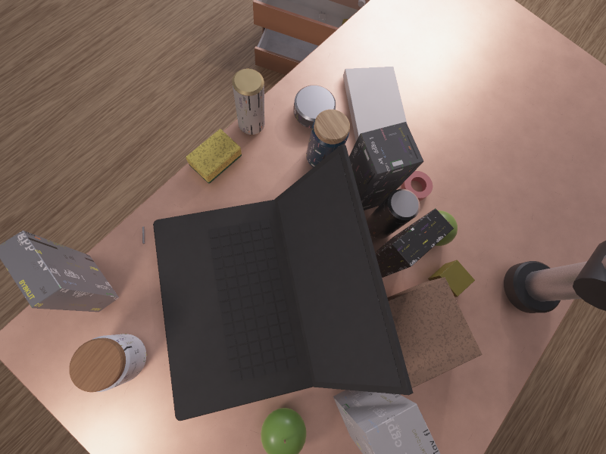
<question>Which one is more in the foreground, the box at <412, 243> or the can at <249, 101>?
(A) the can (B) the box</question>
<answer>B</answer>
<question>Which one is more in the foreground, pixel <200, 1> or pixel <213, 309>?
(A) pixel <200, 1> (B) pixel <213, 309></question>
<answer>B</answer>
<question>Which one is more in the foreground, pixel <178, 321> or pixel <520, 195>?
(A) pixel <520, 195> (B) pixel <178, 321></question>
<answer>B</answer>
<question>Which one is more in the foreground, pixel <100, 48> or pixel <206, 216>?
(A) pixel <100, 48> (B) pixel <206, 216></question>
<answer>B</answer>
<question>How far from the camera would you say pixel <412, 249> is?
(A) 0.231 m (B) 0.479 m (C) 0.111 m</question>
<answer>B</answer>
